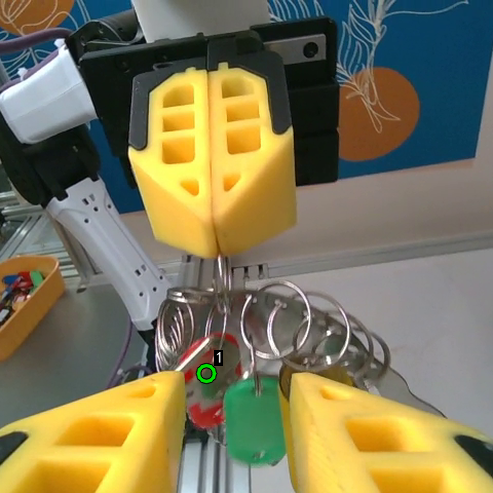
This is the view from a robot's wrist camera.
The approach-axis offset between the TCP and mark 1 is 2.0 centimetres.
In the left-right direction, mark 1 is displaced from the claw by 0.9 centimetres left.
